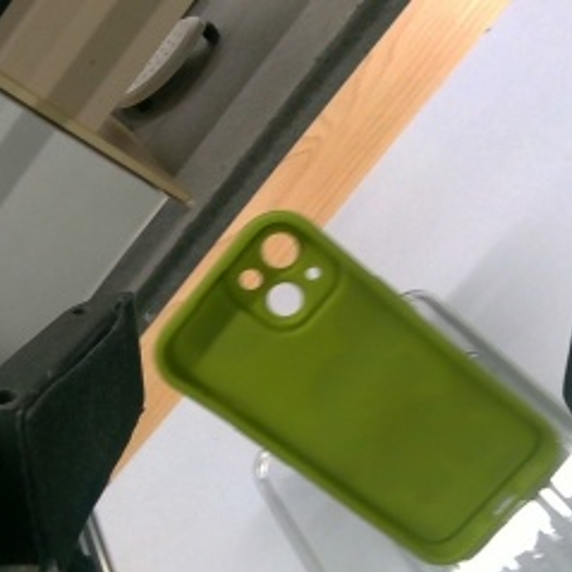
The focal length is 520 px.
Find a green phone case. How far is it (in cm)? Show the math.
Pixel: (353, 405)
Opposite edges: (303, 473), (425, 316)
Apparent size = sqrt((425 - 303)^2 + (473 - 316)^2) = 199 px
Real size ≈ 7.5 cm
Depth = focal length * real size / apparent size = 520 * 7.5 / 199 = 19.6 cm
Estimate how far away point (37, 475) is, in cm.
6.3
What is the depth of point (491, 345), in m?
0.246
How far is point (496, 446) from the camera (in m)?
0.207
